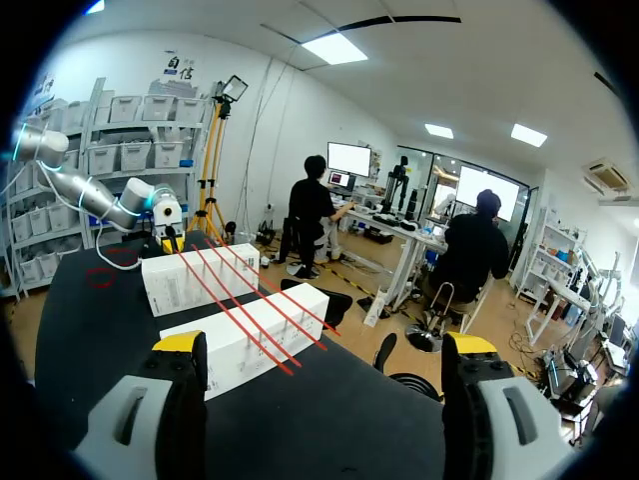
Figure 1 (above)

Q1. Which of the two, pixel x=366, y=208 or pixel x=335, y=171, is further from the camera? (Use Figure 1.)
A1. pixel x=335, y=171

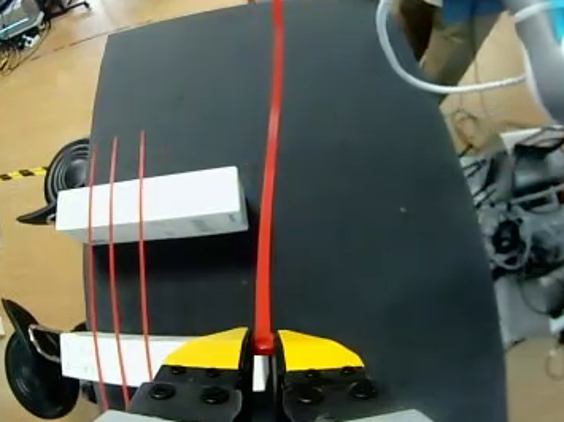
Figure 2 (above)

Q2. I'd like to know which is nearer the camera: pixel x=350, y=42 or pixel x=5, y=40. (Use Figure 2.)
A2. pixel x=350, y=42

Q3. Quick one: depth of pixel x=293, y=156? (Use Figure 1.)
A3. about 3.04m

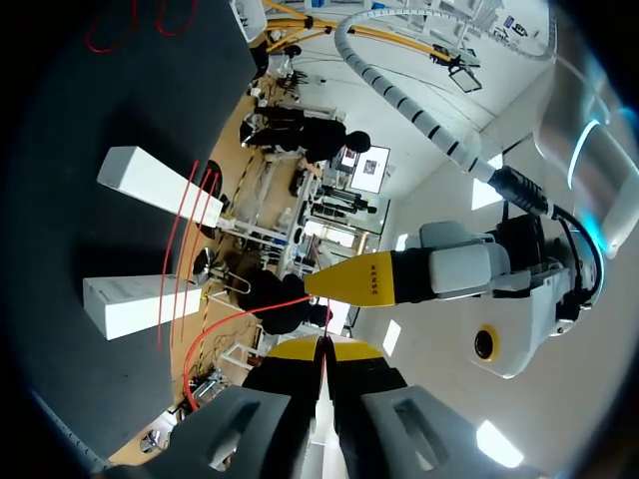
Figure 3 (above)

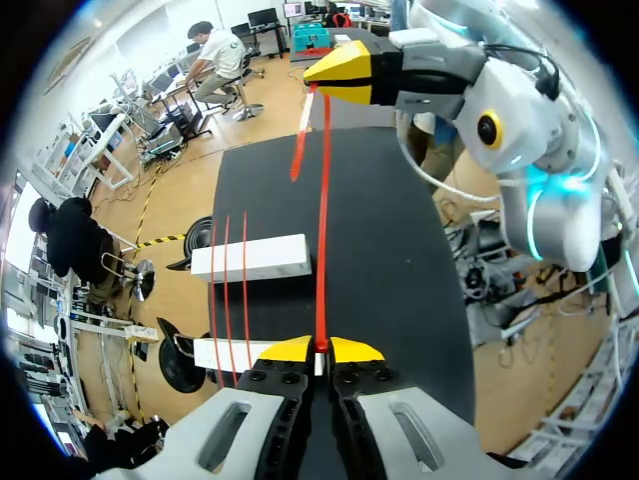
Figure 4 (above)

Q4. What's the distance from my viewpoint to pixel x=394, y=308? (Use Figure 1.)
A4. about 1.87m

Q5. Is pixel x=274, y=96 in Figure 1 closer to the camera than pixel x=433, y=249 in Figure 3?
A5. nope

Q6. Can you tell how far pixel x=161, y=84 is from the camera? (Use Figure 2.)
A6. about 0.61m

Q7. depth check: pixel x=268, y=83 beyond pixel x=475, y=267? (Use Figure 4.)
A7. yep

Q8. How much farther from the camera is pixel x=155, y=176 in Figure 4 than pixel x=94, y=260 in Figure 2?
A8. 1.30m

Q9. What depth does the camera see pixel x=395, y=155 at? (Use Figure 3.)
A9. about 3.67m

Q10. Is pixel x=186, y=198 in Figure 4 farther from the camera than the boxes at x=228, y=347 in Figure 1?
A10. yep

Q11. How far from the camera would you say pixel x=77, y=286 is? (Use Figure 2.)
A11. about 1.25m

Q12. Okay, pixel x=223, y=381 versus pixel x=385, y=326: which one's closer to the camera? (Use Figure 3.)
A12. pixel x=223, y=381

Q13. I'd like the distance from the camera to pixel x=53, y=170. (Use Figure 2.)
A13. about 0.97m

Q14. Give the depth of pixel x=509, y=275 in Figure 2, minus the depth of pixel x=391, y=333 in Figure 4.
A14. 0.60m

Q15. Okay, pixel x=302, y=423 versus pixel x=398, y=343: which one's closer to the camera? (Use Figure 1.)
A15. pixel x=302, y=423

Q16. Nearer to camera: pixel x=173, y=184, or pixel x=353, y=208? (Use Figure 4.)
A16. pixel x=353, y=208

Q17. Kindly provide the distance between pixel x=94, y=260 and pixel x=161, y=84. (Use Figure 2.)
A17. about 0.37m

